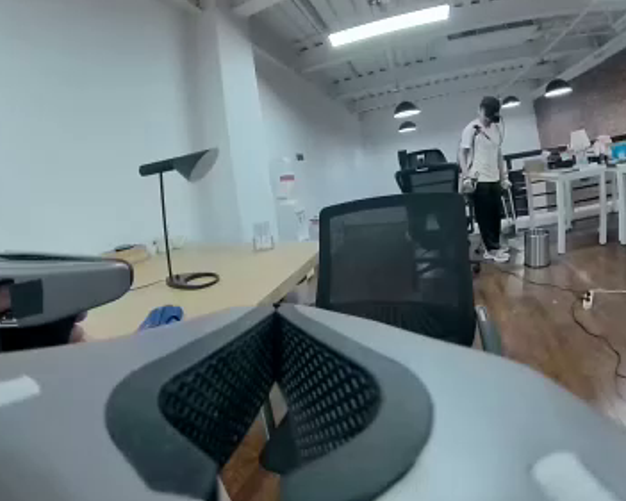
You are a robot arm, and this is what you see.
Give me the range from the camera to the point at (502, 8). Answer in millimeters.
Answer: 2207
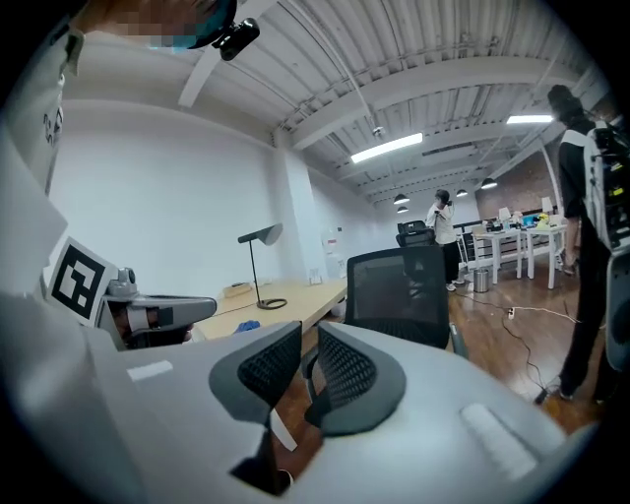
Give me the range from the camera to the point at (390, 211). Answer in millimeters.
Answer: 4642
